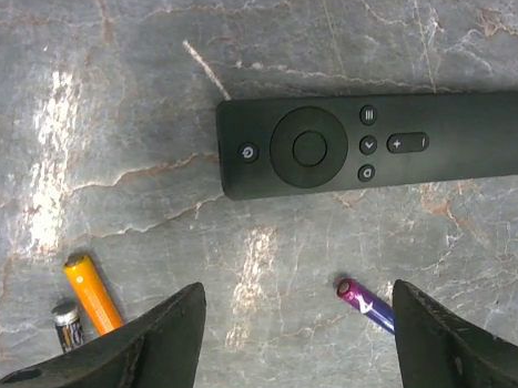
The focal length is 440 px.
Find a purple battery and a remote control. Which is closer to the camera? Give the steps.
Purple battery: pixel (349, 291), depth: about 20.8 cm
Remote control: pixel (288, 146), depth: about 16.9 cm
Comparison: 16.9 < 20.8
Answer: remote control
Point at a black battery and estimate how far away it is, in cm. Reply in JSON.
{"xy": [67, 316], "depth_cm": 17.2}
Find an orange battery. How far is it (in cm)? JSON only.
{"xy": [79, 268], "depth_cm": 16.6}
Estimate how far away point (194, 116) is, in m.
0.167
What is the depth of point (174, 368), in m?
0.123
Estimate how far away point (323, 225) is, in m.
0.200
